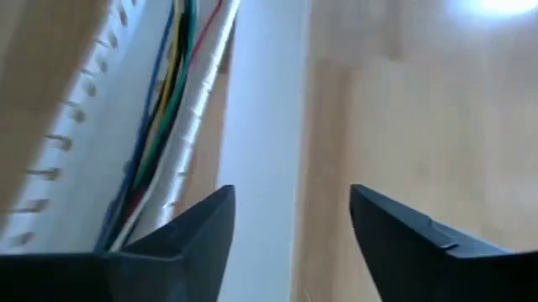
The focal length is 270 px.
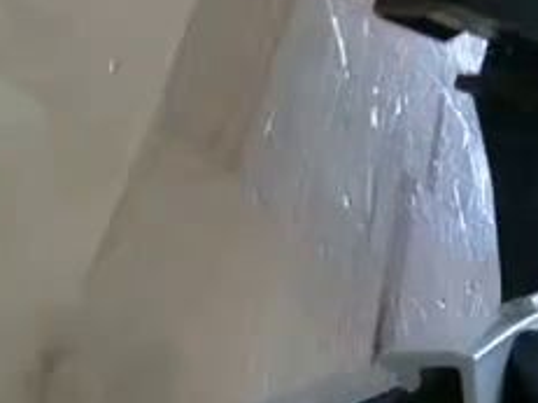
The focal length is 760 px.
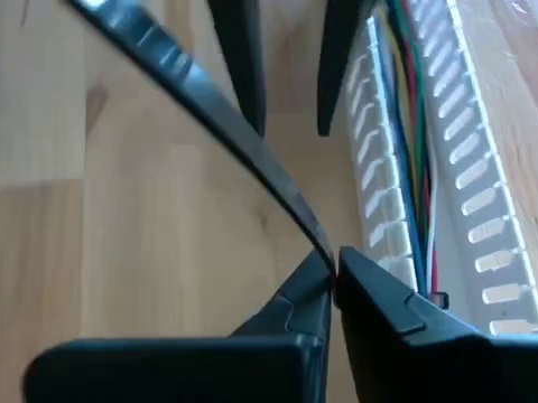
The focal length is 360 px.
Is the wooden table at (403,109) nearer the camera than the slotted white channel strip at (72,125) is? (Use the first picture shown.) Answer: no
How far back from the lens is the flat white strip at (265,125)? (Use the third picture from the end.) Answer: 18.5 cm
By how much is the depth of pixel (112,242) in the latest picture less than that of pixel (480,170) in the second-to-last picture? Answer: 17.3 cm
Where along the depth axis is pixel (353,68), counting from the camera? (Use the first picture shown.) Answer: 22.1 cm
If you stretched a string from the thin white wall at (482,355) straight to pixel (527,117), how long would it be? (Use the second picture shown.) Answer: 15.7 cm
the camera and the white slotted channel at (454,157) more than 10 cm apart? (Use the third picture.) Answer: yes
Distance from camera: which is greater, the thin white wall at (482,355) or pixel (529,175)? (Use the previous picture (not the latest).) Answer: pixel (529,175)
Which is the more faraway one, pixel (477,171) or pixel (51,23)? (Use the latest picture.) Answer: pixel (51,23)
